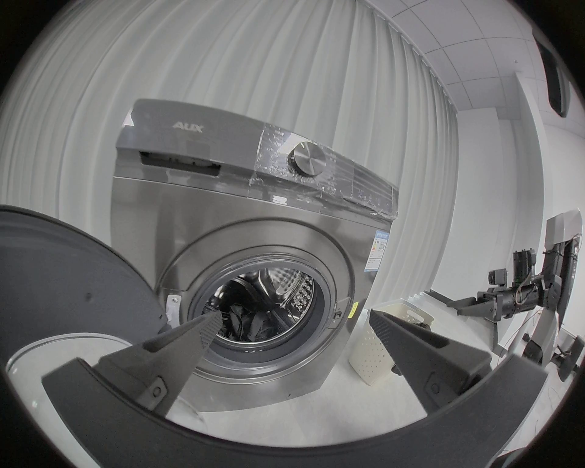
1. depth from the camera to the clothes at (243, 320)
approx. 0.458 metres
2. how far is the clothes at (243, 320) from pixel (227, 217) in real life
approx. 0.388 metres
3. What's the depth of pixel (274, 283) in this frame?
approx. 0.644 metres
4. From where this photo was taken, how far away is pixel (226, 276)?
approx. 0.251 metres
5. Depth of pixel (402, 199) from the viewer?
approx. 1.027 metres
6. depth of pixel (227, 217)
approx. 0.227 metres
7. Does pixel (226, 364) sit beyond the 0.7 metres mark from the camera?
no
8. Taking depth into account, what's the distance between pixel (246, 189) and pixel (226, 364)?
approx. 0.403 metres
